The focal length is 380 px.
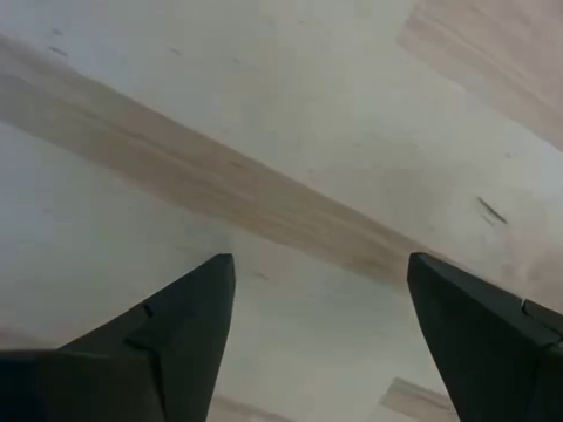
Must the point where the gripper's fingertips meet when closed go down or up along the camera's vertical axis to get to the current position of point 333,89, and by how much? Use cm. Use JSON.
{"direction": "up", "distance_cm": 5.0}

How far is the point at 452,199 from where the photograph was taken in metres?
0.11

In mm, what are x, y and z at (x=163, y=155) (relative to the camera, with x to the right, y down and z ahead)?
(-30, -14, 100)

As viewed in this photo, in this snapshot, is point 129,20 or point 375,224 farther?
point 375,224

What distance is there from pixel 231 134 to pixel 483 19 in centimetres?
7.4

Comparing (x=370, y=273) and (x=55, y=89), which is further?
(x=370, y=273)

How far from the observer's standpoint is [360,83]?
0.10m

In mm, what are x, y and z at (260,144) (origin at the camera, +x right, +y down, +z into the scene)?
(-5, -18, 102)

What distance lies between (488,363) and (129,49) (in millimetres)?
104

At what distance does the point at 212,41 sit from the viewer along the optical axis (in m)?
0.09

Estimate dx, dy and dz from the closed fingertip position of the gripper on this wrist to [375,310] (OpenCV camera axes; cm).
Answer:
(1.5, 1.3, 1.0)

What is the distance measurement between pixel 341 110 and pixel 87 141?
0.07m

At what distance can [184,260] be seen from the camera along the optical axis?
11.0cm

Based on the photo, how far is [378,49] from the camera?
0.10 meters

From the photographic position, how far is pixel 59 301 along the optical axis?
107mm

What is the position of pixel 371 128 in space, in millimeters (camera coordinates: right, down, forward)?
(25, -23, 103)

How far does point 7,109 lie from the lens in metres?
0.09

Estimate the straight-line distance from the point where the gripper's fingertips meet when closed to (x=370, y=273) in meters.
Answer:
0.01

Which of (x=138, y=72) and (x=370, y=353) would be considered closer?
(x=138, y=72)

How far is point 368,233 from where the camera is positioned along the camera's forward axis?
113mm

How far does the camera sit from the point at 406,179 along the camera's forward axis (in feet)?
0.35

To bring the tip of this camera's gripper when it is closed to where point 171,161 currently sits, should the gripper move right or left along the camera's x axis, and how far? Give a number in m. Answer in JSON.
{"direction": "left", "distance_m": 0.043}

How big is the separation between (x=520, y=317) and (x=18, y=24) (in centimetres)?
12.2

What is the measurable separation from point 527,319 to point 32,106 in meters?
0.12

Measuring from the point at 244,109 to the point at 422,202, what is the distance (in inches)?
2.27
